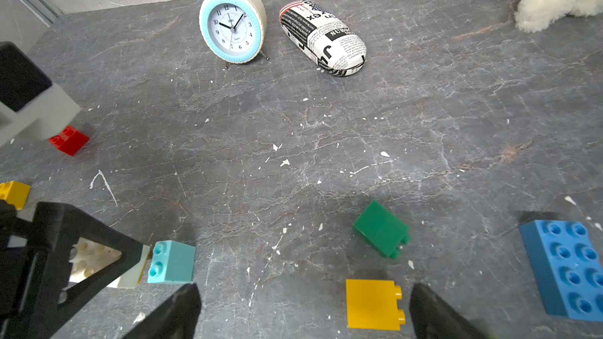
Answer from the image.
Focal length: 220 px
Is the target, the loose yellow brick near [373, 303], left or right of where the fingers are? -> right
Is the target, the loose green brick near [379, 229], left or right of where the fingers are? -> right
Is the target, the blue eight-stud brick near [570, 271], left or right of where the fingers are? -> right
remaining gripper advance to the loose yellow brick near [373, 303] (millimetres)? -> 50 millimetres
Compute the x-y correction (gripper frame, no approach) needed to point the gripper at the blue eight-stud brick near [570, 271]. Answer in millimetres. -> right: 186 millimetres and down: 45 millimetres
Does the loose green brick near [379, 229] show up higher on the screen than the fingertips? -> yes
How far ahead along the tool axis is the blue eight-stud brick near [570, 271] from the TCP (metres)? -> 0.050 metres
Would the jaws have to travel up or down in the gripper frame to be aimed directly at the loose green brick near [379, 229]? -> down
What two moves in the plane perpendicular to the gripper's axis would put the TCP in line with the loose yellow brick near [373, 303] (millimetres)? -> right: 51 millimetres and down: 80 millimetres
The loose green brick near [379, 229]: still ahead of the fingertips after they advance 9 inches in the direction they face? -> no
